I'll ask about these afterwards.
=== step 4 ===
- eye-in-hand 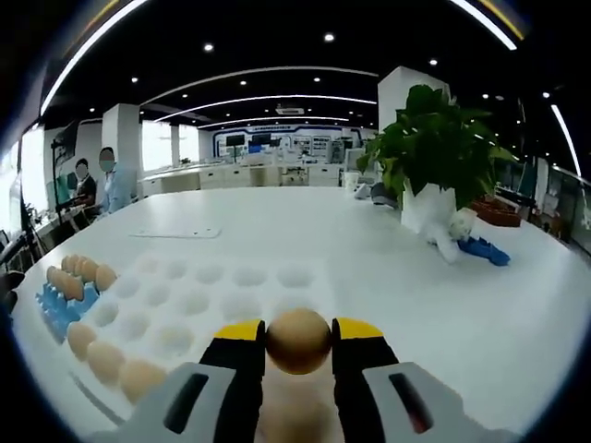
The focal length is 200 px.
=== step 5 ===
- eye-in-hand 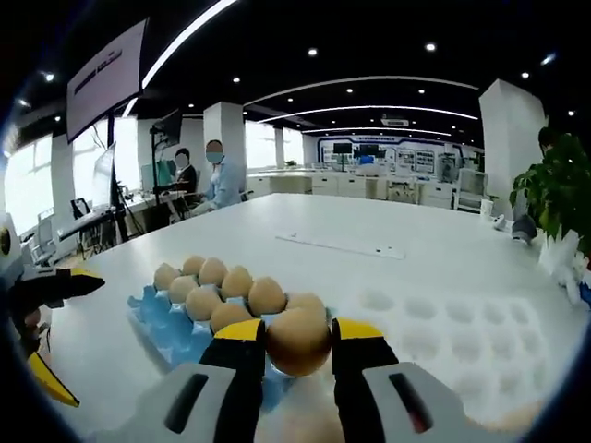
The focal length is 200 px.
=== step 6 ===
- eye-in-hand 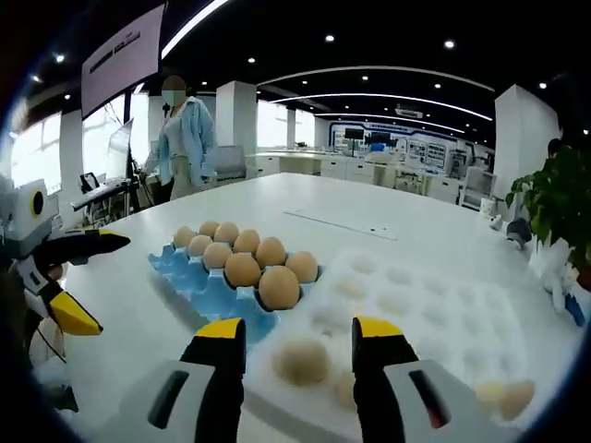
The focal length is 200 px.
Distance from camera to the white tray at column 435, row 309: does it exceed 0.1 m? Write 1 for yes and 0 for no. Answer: 1
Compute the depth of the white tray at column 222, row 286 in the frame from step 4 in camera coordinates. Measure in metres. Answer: 0.202
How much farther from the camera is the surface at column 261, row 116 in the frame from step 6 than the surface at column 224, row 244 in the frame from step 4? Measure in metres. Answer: 4.800
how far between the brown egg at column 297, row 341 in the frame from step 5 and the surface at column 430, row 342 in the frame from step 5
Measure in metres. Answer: 0.132
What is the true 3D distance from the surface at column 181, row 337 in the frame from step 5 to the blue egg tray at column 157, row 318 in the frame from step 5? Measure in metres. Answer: 0.054
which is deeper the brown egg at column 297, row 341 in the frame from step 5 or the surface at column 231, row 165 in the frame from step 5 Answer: surface at column 231, row 165 in the frame from step 5
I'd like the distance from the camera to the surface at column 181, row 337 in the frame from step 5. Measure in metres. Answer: 0.154
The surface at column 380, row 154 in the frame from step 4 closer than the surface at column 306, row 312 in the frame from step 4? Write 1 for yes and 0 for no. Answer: 0
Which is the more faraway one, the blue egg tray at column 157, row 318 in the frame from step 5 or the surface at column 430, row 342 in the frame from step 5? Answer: blue egg tray at column 157, row 318 in the frame from step 5
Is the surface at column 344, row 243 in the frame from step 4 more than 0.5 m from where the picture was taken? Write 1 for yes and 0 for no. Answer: 0
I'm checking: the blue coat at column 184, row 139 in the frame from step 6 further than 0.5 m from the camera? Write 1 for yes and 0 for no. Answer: 1
